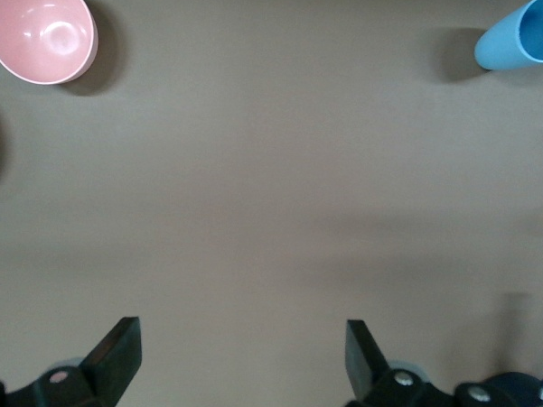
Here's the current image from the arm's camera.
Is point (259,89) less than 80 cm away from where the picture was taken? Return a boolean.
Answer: true
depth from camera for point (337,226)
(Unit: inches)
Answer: It's roughly 21.7 in from the lens.
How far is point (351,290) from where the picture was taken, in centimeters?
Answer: 57.0 cm, roughly.
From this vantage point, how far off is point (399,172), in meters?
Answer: Roughly 0.539 m from the viewpoint.
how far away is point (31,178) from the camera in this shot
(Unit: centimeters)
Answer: Estimated at 52.5 cm.
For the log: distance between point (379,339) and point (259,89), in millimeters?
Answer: Roughly 450 mm.
